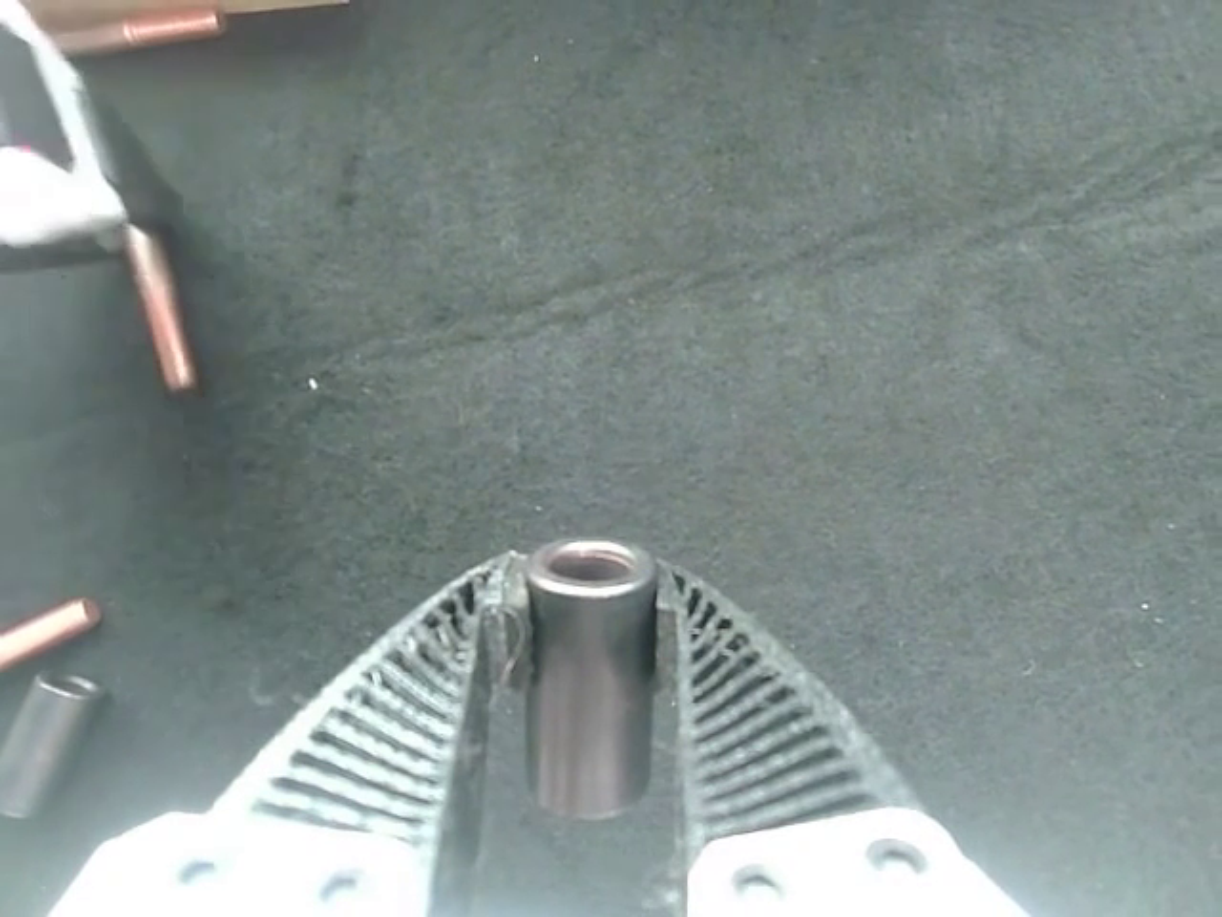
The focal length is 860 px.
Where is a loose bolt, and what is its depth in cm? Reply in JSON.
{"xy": [42, 633], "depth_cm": 23.3}
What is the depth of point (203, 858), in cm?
7.6
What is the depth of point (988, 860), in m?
0.194
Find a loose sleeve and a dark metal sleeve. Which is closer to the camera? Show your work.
Loose sleeve: pixel (42, 742), depth ≈ 22.0 cm
Dark metal sleeve: pixel (589, 669), depth ≈ 12.3 cm
Comparison: 12.3 < 22.0
Closer to the camera: dark metal sleeve
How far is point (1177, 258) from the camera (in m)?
0.217
